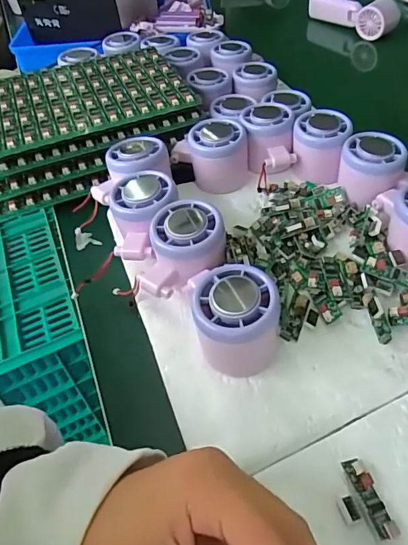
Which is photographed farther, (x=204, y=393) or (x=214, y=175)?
(x=214, y=175)

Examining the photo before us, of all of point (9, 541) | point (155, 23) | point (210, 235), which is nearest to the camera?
point (9, 541)

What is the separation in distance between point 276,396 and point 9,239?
2.626 ft

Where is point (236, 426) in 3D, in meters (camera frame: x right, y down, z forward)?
(0.021, 0.094, 0.283)

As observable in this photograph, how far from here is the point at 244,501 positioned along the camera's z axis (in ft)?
0.672

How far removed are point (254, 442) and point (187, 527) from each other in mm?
83

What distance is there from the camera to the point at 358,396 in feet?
0.946

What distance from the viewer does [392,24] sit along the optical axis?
0.626m

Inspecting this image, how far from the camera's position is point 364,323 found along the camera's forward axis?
0.317m

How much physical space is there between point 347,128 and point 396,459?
10.69 inches

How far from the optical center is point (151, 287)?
32.7 cm

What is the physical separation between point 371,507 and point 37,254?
31.29 inches

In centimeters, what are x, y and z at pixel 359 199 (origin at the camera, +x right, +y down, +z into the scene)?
(14.1, -6.6, 37.7)

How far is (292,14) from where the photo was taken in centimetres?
88.9

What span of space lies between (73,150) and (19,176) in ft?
0.187

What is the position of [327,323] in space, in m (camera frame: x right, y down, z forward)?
(0.090, 0.036, 0.315)

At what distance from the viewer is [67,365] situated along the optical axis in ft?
2.609

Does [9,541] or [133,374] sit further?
[133,374]

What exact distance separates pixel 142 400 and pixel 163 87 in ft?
1.025

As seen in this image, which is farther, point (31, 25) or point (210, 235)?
point (31, 25)

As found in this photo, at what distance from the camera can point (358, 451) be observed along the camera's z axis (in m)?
0.267

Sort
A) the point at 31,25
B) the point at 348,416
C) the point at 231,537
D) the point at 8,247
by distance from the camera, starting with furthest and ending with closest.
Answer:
the point at 8,247, the point at 31,25, the point at 348,416, the point at 231,537

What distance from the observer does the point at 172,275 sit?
0.334 m
